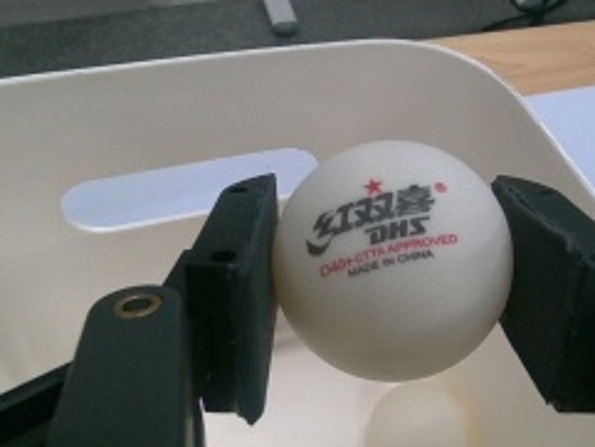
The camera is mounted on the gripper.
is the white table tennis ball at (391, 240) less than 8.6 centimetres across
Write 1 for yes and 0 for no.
1
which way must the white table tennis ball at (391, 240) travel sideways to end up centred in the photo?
left
